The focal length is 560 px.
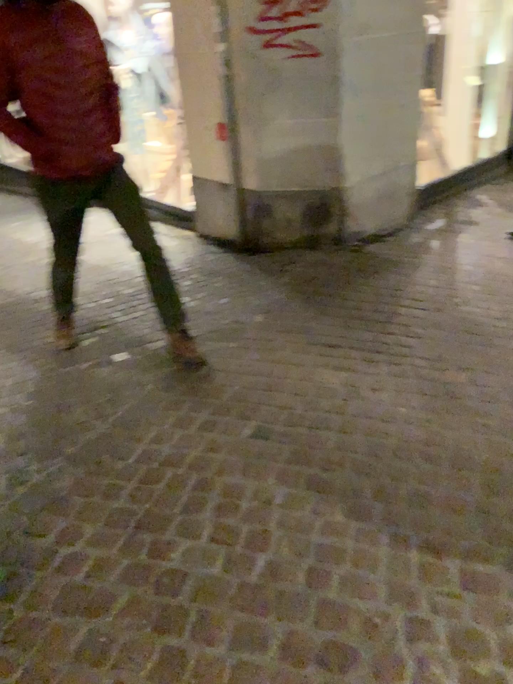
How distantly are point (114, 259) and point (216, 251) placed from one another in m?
0.86

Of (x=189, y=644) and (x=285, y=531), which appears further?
(x=285, y=531)

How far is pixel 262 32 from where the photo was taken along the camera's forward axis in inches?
140

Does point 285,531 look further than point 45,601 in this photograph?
Yes

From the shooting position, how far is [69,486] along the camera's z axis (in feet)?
6.34

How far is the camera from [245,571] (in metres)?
1.56

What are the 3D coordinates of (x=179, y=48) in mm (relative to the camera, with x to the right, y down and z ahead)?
(-560, -2103, 4129)

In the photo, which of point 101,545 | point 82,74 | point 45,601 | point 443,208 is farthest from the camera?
point 443,208

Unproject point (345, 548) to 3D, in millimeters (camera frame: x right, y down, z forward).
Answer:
(258, 615, 1621)

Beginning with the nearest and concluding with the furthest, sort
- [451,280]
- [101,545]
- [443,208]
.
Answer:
1. [101,545]
2. [451,280]
3. [443,208]

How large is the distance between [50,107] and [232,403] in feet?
4.60

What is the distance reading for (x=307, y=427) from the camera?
2158 mm

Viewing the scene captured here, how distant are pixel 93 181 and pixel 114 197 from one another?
151mm

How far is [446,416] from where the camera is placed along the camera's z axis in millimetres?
2160

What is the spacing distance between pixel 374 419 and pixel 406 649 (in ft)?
3.10

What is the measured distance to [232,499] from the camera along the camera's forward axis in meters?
1.82

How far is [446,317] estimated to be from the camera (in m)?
2.94

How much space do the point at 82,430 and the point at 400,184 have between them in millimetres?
3161

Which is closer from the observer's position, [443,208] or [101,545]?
[101,545]

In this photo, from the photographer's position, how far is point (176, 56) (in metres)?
4.18

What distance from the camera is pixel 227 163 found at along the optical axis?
13.9 ft

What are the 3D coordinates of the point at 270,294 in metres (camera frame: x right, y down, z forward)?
(0.09, -0.24, 3.38)

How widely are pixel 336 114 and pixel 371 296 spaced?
1275mm
